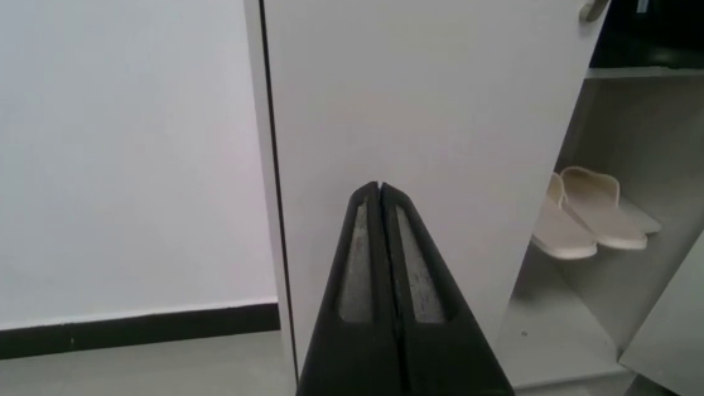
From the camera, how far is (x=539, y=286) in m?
0.586

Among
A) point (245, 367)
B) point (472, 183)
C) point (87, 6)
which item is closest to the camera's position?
point (472, 183)

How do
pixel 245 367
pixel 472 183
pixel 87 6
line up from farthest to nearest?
pixel 245 367, pixel 87 6, pixel 472 183

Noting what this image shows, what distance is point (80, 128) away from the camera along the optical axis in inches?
17.56

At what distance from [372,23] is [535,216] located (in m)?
0.191

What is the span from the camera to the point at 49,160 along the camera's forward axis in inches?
18.05

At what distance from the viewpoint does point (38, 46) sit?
15.81 inches

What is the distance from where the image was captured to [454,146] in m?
0.268

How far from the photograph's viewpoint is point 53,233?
1.656ft

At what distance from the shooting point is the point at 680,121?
0.412 meters

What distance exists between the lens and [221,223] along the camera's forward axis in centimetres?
53.4

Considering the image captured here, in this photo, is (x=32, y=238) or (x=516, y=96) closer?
(x=516, y=96)

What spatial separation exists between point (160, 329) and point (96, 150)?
282 mm

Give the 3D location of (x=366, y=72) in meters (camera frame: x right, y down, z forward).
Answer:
(0.008, -0.069, 0.231)

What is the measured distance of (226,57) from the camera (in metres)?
0.432

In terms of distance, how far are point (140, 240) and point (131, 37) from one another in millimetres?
250

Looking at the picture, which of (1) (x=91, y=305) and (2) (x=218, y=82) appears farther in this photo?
(1) (x=91, y=305)

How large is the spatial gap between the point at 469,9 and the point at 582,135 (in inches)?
16.19

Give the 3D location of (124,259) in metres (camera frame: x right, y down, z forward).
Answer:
(-0.299, 0.081, 0.538)

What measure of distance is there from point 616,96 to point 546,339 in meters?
0.305

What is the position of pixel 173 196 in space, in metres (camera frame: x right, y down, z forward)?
(-0.217, -0.002, 0.503)

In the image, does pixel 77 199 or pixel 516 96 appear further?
pixel 77 199

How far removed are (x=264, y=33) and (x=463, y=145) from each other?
0.454 ft
